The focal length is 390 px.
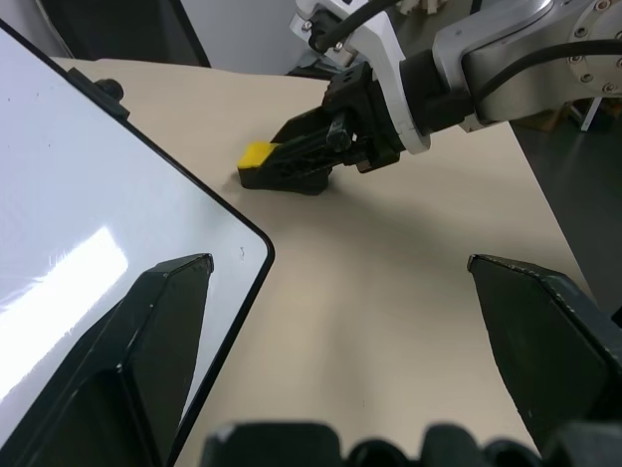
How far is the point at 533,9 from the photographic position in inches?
7.40

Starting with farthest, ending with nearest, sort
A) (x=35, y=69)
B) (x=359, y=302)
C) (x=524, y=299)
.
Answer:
(x=359, y=302) → (x=35, y=69) → (x=524, y=299)

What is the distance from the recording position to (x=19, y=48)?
162mm

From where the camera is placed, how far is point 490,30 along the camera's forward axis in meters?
0.198

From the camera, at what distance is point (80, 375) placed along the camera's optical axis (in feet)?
0.183

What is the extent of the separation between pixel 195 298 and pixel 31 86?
13.4cm

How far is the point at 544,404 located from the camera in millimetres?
71

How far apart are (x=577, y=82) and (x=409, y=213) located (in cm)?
12.5

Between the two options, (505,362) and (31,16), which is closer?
(505,362)

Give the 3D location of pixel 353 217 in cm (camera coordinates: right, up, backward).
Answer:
(3.0, 1.1, -27.8)

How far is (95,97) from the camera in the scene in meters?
0.174

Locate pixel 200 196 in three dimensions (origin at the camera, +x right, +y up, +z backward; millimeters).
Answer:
(-53, 17, -187)

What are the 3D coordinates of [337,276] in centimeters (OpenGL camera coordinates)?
(1.6, -2.5, -23.1)

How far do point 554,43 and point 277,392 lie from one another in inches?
8.33

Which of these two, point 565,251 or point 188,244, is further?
point 565,251

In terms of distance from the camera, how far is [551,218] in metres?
0.292

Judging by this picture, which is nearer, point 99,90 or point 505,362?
point 505,362

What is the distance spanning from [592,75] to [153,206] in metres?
0.218

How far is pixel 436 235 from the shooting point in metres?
0.265

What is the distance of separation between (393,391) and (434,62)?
6.73 inches

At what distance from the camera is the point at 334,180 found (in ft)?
1.027

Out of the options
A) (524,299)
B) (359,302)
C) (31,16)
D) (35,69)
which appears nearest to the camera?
(524,299)

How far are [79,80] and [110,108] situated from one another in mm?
17
